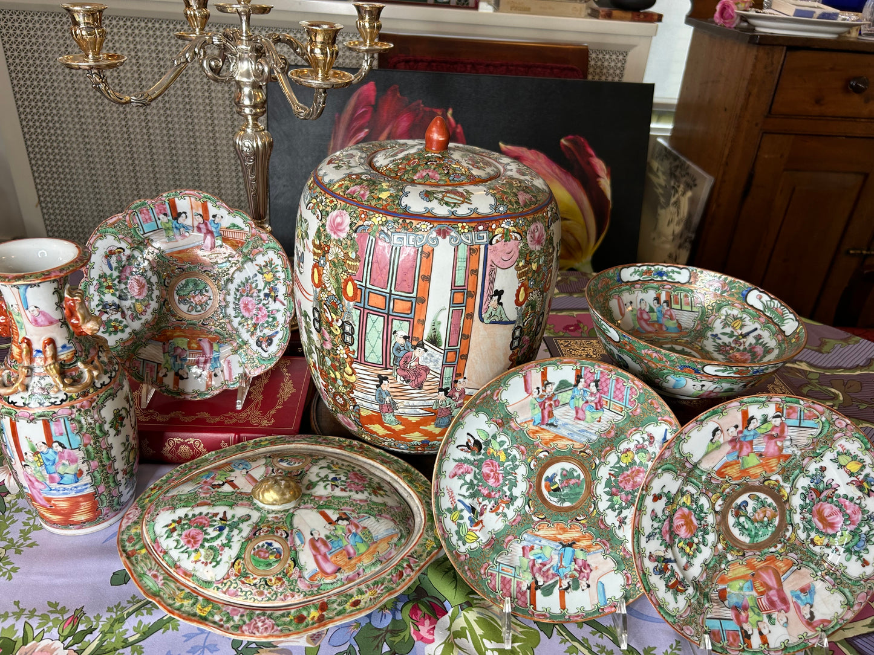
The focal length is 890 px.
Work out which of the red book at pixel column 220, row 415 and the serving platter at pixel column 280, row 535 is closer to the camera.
the serving platter
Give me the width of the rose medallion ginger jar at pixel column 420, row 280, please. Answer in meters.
approximately 0.262m
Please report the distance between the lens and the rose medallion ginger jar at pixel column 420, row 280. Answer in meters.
approximately 0.729m
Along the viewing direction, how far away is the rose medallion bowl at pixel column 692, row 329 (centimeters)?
approximately 89.6cm
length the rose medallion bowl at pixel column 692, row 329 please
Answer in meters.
approximately 0.210m
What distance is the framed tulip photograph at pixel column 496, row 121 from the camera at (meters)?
approximately 1.305m
